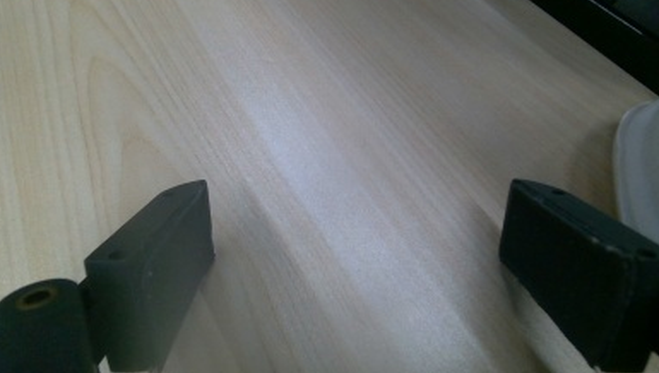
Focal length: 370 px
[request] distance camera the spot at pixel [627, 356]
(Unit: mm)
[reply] 63
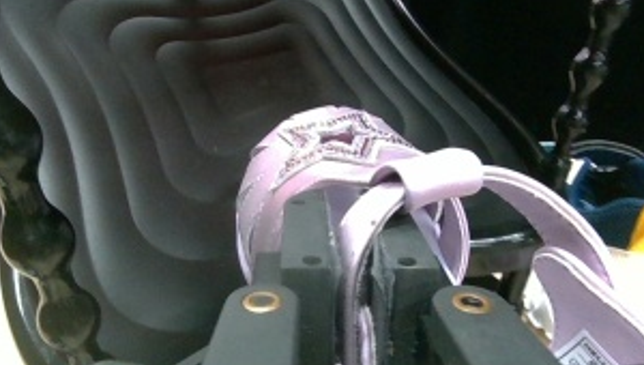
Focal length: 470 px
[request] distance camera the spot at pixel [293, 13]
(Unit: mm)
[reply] 304
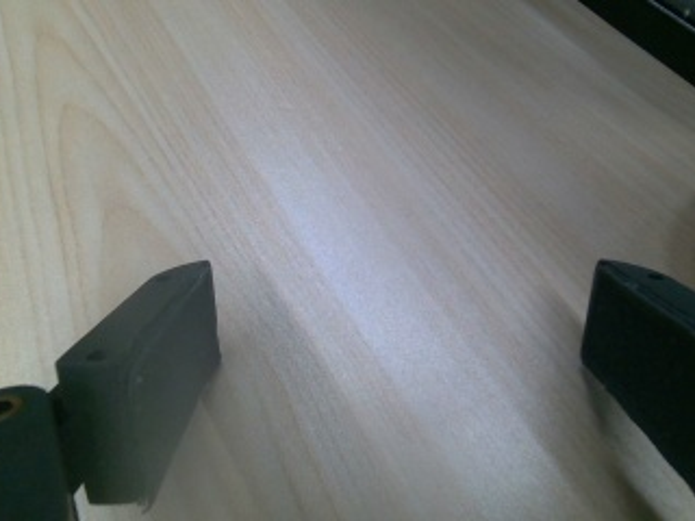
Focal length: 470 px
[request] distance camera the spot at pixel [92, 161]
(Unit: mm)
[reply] 132
